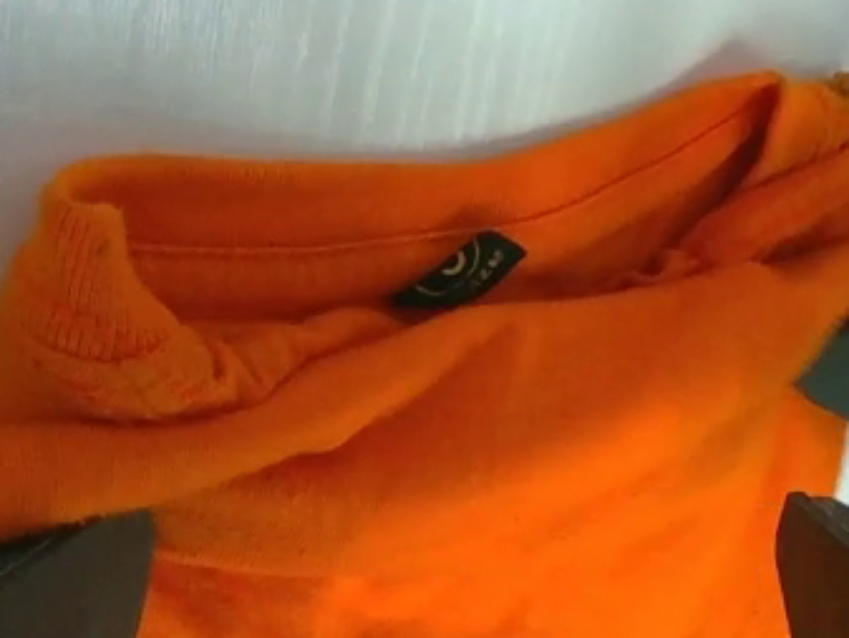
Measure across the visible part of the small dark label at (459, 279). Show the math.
Physical size ≈ 2.1 cm
Edges: (412, 314), (515, 240)
Size in pixels = sqrt((515 - 412)^2 + (314 - 240)^2) = 127 px
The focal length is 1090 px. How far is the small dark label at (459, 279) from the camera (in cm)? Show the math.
Distance = focal length * physical size / size in pixels = 1090 * 2.1 / 127 = 18.0 cm
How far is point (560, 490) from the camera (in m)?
0.18
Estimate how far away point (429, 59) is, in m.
0.16
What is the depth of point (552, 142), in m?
0.18
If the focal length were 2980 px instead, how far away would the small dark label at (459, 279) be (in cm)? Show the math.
Distance = focal length * physical size / size in pixels = 2980 * 2.1 / 127 = 49.3 cm
